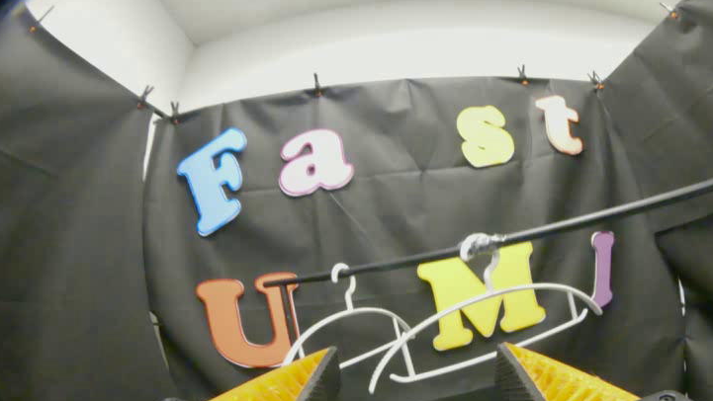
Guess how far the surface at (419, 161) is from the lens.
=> Looks like 87.6 centimeters.
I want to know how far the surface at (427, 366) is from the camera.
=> I'd estimate 66.3 centimeters.
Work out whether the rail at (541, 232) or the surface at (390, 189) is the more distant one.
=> The surface at (390, 189), by depth.
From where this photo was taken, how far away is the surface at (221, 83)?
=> I'd say 162.8 centimeters.
